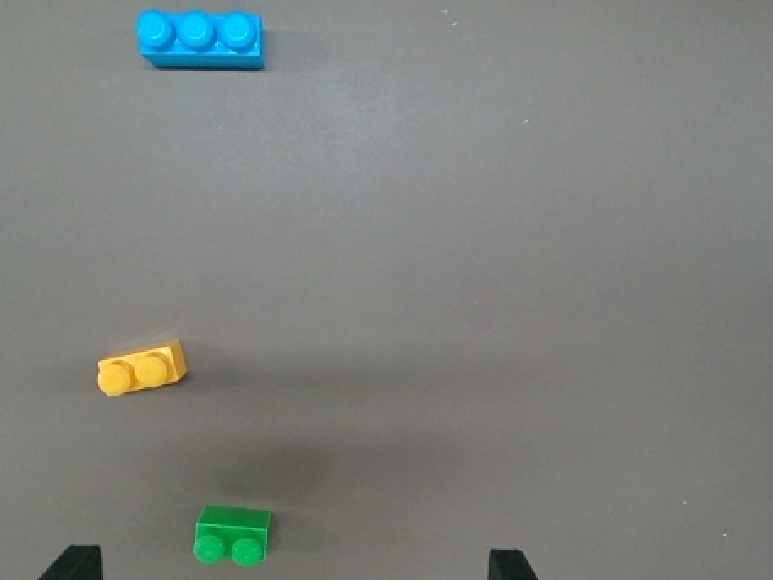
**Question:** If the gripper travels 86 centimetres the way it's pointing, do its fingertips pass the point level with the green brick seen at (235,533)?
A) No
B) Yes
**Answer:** B

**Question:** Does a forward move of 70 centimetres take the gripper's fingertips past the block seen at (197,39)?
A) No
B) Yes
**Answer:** B

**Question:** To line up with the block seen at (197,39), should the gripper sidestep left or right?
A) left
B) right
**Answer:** A

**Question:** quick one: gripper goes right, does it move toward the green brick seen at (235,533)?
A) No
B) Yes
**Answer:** A

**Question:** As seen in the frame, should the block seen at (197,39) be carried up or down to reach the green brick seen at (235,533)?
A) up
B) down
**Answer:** B

